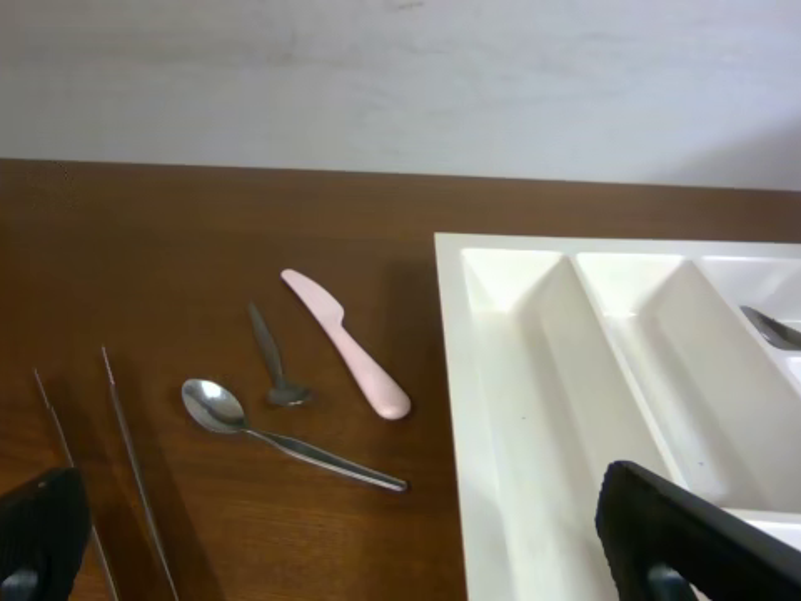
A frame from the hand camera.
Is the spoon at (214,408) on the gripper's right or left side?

Hmm, left.

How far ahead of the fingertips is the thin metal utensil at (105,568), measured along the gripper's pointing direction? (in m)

0.098 m forward.

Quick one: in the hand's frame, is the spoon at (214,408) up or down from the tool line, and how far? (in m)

For the arm to point straight at the spoon at (214,408), its up/down shift in the gripper's frame is 0.129 m down.

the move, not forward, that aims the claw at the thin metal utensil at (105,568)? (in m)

You'd go 0.111 m to the left and 0.148 m down.

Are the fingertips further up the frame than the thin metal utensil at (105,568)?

Yes.

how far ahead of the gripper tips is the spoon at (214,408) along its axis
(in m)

Estimated 0.195 m.

